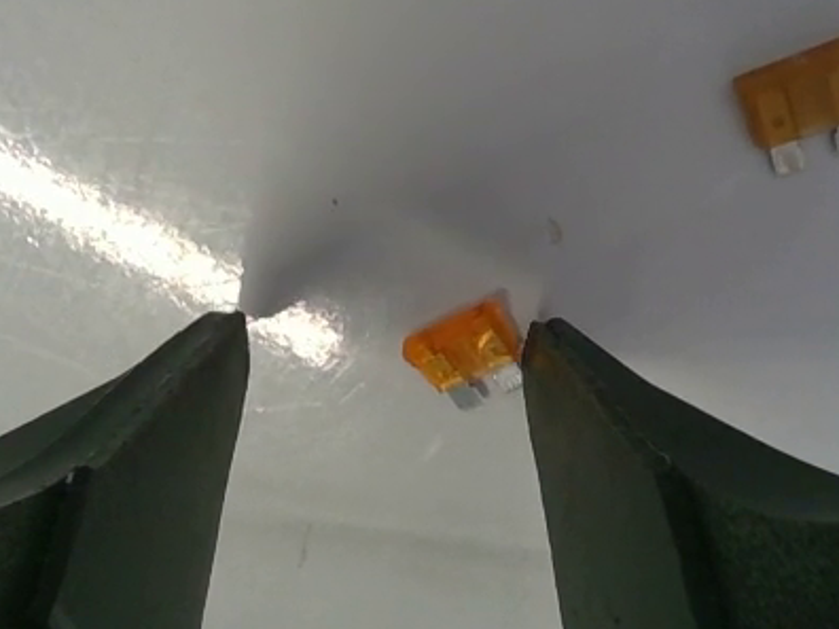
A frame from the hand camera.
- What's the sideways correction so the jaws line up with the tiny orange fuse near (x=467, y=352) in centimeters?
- right: 1.8cm
